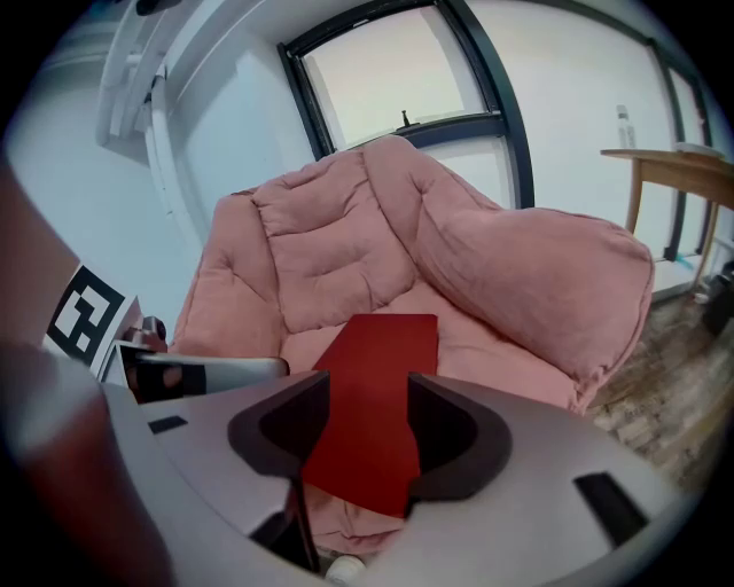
Nearer to camera: the surface at (492, 344), or the book located at (377, 390)? Answer in a sentence.

The closer one is the book located at (377, 390).

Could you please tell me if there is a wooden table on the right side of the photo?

Yes, there is a wooden table on the right side.

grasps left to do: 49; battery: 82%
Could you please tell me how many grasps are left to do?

There are 49 grasps left to do.

What's the spatial distance between the book located at (377, 390) and the surface at (493, 219)? Answer in a sentence.

They're about 249 millimetres apart.

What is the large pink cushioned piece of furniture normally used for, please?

Sitting and relaxing.

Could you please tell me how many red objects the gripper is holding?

The gripper is holding one red object.

